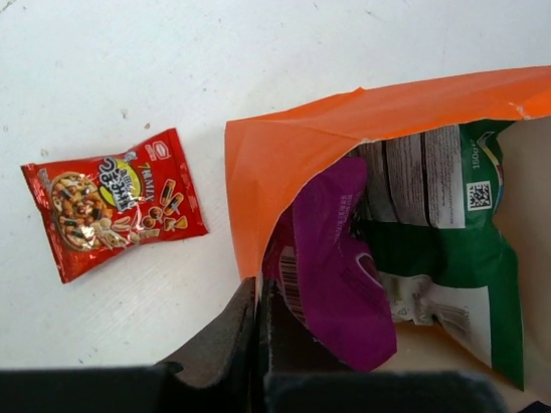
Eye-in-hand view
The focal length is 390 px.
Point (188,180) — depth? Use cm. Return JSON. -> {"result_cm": 40.6}
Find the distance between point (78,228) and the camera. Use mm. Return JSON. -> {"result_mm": 364}
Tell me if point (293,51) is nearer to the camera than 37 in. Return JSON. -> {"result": true}
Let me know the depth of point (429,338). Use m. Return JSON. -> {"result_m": 0.273}
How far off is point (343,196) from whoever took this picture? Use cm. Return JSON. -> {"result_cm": 24.8}
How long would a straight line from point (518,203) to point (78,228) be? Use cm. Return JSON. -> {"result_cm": 35.7}
